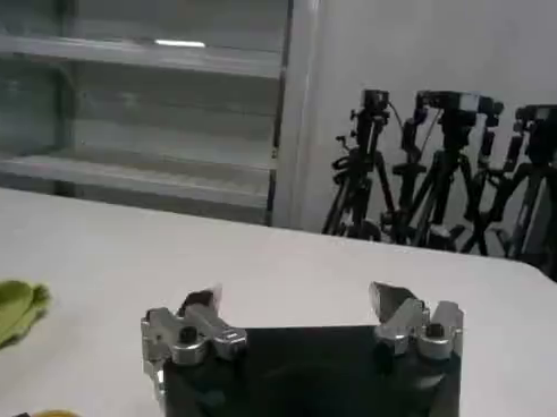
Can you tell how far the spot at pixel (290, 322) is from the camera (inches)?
14.5 inches.
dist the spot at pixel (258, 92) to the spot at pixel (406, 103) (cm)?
It's about 59.7 centimeters.
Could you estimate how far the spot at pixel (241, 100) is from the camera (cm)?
Roughly 140.0 centimeters from the viewpoint.
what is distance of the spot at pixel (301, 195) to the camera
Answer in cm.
It's 158.3 centimeters away.
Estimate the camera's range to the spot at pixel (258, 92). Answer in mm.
Approximately 1383 millimeters.
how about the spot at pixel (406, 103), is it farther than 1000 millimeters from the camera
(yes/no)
yes
